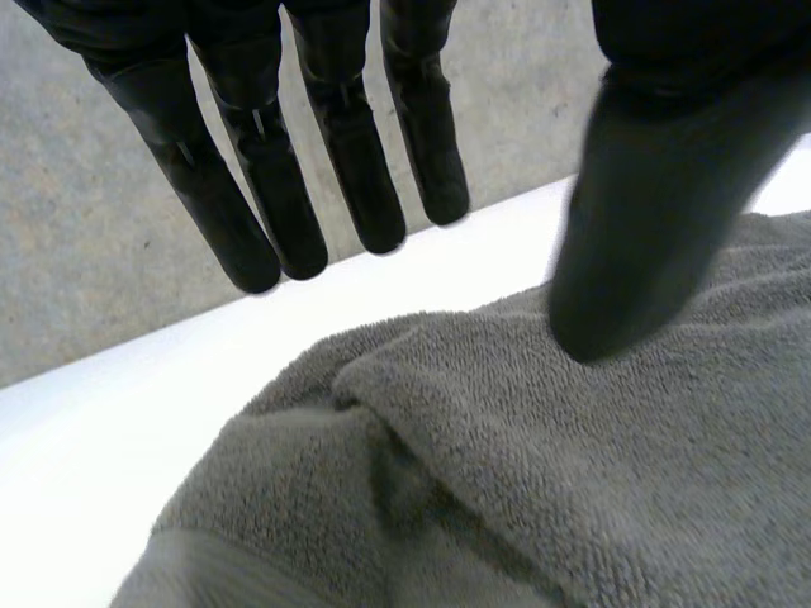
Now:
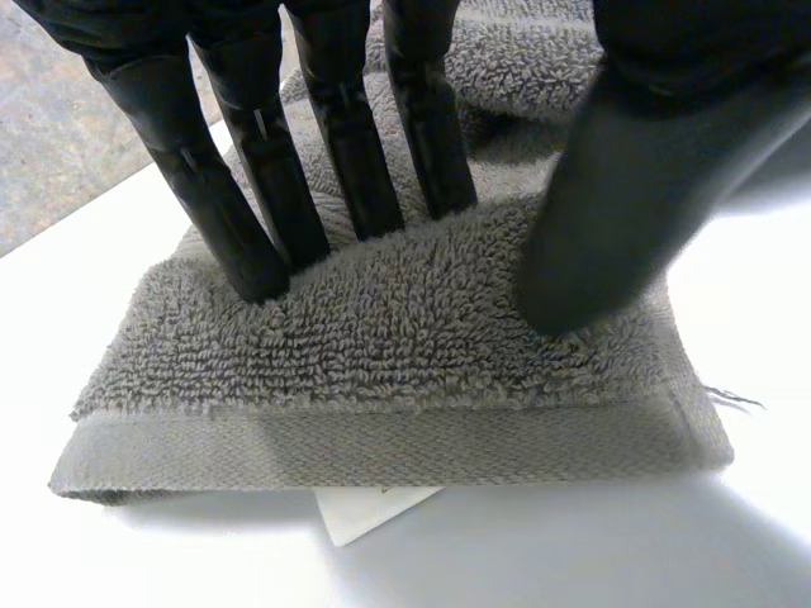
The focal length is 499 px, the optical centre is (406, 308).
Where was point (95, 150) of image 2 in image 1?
[87, 317]
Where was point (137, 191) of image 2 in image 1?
[114, 374]
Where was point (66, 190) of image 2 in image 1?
[44, 351]
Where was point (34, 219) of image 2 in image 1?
[0, 374]
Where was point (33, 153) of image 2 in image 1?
[24, 314]
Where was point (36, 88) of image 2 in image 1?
[50, 258]
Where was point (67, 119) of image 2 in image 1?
[70, 288]
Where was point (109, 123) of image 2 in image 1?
[109, 296]
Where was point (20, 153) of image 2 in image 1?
[12, 312]
